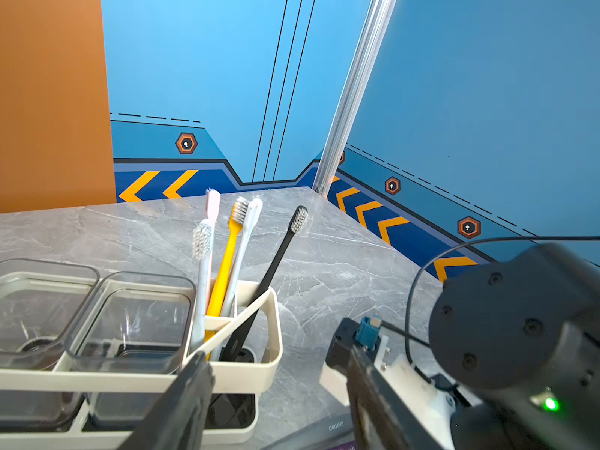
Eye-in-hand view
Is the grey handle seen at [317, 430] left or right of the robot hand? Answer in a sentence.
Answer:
I'd say right.
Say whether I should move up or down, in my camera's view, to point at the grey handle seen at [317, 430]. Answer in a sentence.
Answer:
Shift down.
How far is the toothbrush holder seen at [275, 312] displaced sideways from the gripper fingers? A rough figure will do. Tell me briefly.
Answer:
Looks like 4 millimeters to the left.
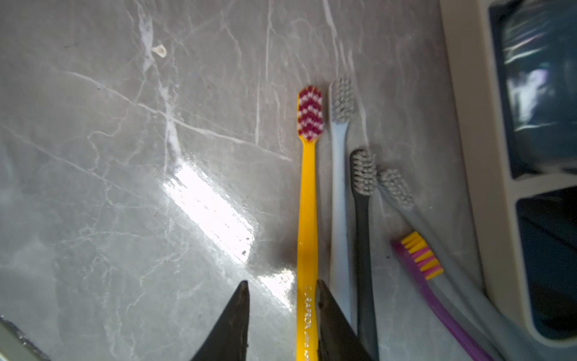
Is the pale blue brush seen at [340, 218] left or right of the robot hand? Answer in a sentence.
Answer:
I'd say right.
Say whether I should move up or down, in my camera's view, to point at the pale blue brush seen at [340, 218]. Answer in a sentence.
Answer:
Shift up.
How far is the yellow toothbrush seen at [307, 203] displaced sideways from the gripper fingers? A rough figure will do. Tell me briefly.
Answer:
Looks like 13 millimeters to the right.
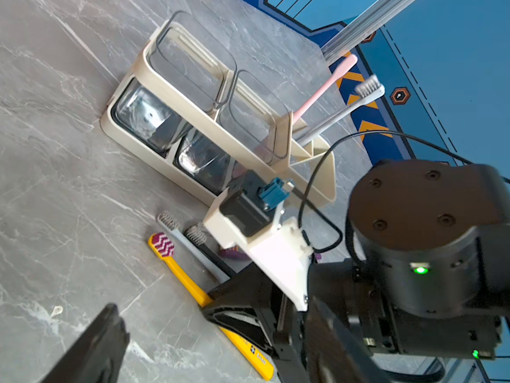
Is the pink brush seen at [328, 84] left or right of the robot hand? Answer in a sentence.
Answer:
I'd say right.
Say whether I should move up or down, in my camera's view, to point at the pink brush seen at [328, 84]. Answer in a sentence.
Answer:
Shift up.
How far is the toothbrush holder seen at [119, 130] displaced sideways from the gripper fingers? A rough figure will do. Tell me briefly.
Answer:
Looks like 96 millimeters to the left.
